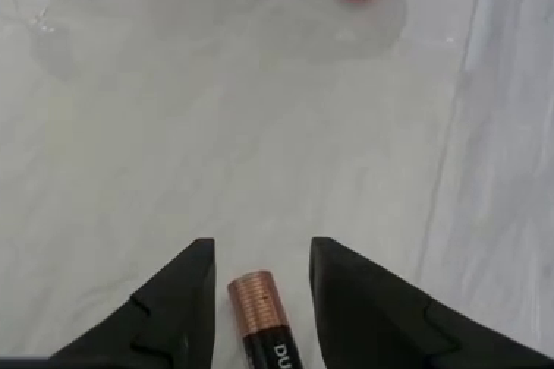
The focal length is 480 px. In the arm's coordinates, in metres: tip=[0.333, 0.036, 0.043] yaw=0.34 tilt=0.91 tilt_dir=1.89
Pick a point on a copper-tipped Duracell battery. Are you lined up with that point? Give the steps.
Copper-tipped Duracell battery: at (260, 336)
Where the gripper would land if lowered straight down: (249, 299)
Offset right in the picture ≈ 0.003 m
Offset up in the picture ≈ -0.010 m
Picture right, in the arm's axes = (cos(yaw), sin(yaw)) = (cos(0.34), sin(0.34)) = (0.943, 0.333)
Picture up, in the arm's axes = (-sin(yaw), cos(yaw)) = (-0.333, 0.943)
Move = offset right × picture right + offset up × picture up = 0.003 × (0.943, 0.333) + (-0.010) × (-0.333, 0.943) = (0.006, -0.008) m
Goal = tip + move = (0.333, 0.036) + (0.006, -0.008) = (0.339, 0.028) m
Length of the move = √(0.006² + (-0.008)²) = 0.010 m
Lined up (within 0.02 m)? 0.010 < 0.02, so yes
